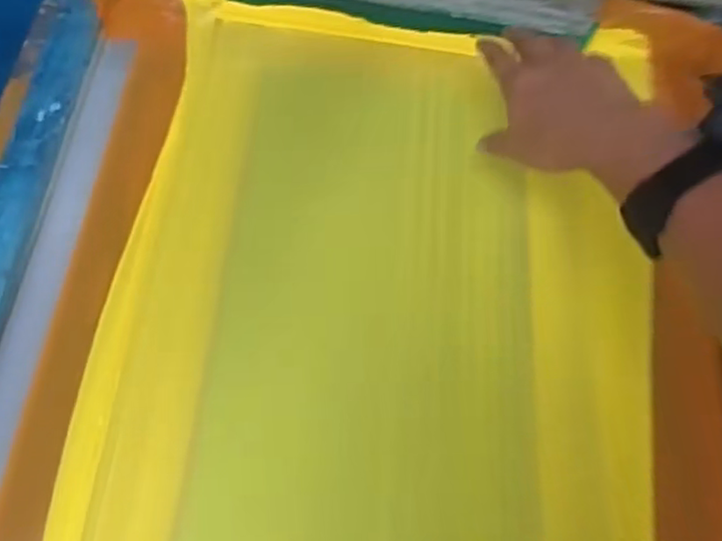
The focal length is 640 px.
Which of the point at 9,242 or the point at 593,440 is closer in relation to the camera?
the point at 9,242

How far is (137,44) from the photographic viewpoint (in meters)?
0.612

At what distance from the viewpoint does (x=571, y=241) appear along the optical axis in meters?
0.624

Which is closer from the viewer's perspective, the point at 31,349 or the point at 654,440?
the point at 31,349

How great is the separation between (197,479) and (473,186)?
352mm

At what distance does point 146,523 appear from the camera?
1.490 ft

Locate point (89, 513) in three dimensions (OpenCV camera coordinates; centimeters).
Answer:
(-19.6, 17.6, 44.3)

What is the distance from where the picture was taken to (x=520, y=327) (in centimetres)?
57.3

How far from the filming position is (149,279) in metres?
0.518

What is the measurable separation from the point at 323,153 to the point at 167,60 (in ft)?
0.621

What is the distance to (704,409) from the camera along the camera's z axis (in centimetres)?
56.5

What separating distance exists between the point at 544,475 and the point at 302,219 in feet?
0.891

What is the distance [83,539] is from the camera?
43.7 cm

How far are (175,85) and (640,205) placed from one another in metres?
0.417

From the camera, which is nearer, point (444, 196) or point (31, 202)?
point (31, 202)

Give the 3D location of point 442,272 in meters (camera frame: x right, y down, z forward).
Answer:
(0.064, 0.000, 0.573)

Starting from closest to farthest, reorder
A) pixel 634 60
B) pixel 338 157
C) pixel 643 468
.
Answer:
pixel 643 468 → pixel 338 157 → pixel 634 60

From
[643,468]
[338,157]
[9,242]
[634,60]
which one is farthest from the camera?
[634,60]

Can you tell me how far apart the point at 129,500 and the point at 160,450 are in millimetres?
41

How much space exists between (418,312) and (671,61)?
42.6 centimetres

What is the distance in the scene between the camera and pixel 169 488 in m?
0.466

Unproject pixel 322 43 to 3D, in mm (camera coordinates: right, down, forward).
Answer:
(-41, -232, 642)

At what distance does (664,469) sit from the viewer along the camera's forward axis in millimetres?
557
